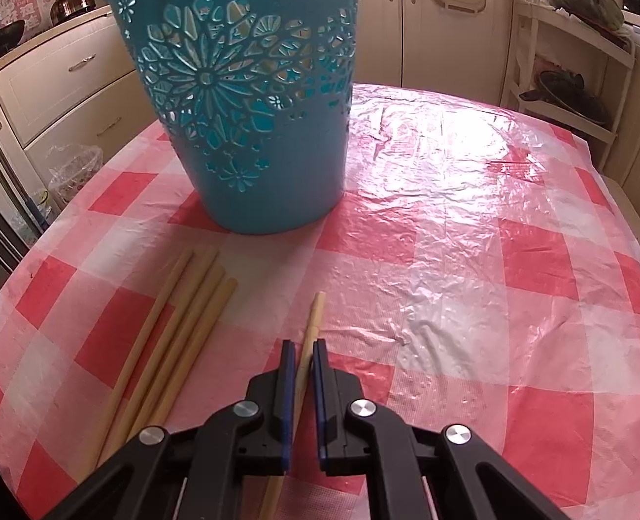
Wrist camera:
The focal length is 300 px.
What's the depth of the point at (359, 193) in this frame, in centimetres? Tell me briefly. The point at (359, 193) sits about 19.7 centimeters away.
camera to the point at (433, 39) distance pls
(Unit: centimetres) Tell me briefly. Roughly 76.2 centimeters from the viewpoint.
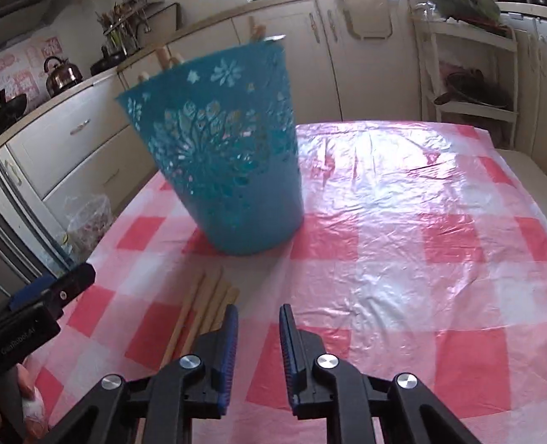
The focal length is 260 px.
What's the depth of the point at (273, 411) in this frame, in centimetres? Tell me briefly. The point at (273, 411) sits about 11.6 centimeters away.
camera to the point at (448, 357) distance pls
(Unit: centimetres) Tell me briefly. Roughly 11.1 centimeters from the viewpoint.
